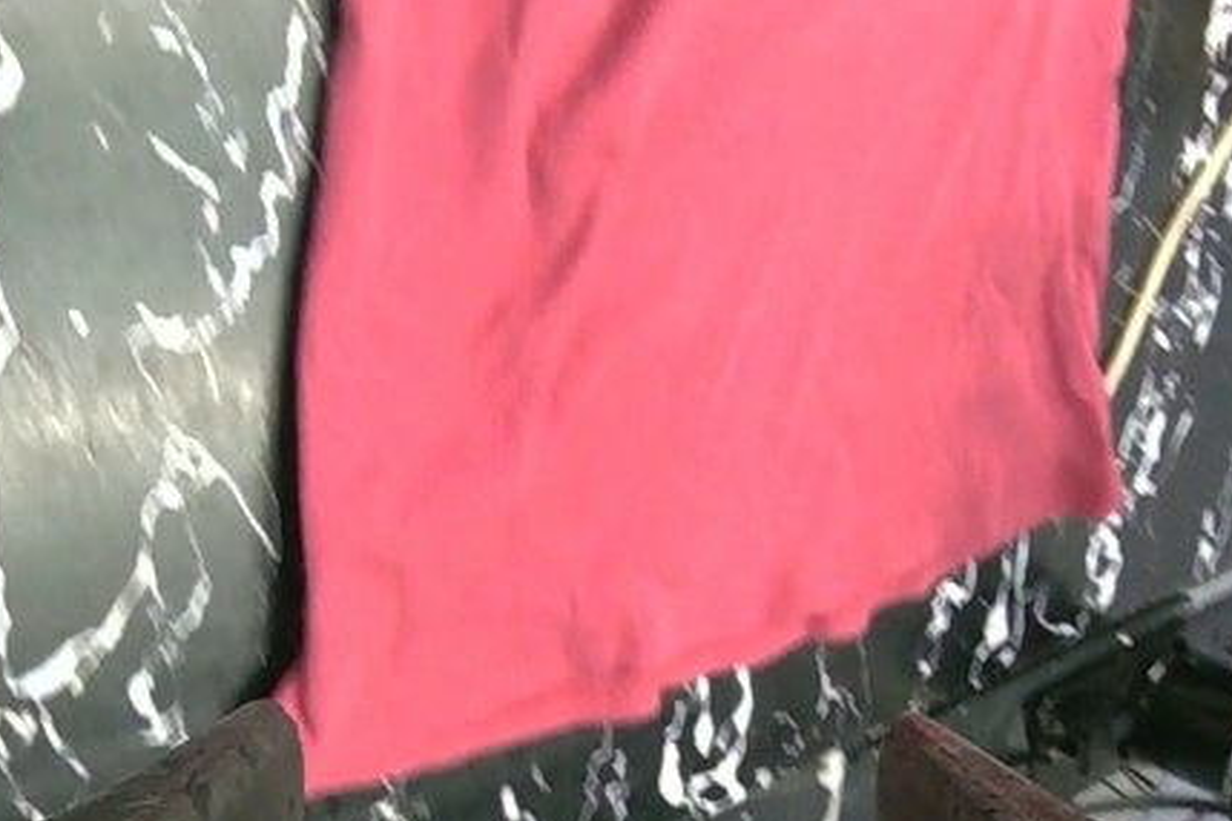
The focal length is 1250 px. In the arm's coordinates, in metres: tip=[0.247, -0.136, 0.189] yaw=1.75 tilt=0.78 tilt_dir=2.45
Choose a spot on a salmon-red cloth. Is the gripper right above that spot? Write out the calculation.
Salmon-red cloth: at (705, 259)
Where the gripper would land: (116, 401)
Gap right in the picture ≈ 0.171 m
Gap up in the picture ≈ 0.016 m
Picture right, in the arm's axes = (cos(yaw), sin(yaw)) = (cos(1.75), sin(1.75)) = (-0.178, 0.984)
Picture up, in the arm's axes = (-sin(yaw), cos(yaw)) = (-0.984, -0.178)
Move = gap right * picture right + gap up * picture up = 0.171 * (-0.178, 0.984) + 0.016 * (-0.984, -0.178) = (-0.046, 0.165) m
Target = tip + move = (0.247, -0.136) + (-0.046, 0.165) = (0.201, 0.029) m
Length of the move = sqrt((-0.046)^2 + 0.165^2) = 0.171 m
Lined up (within 0.02 m)? 0.171 >= 0.02, so no
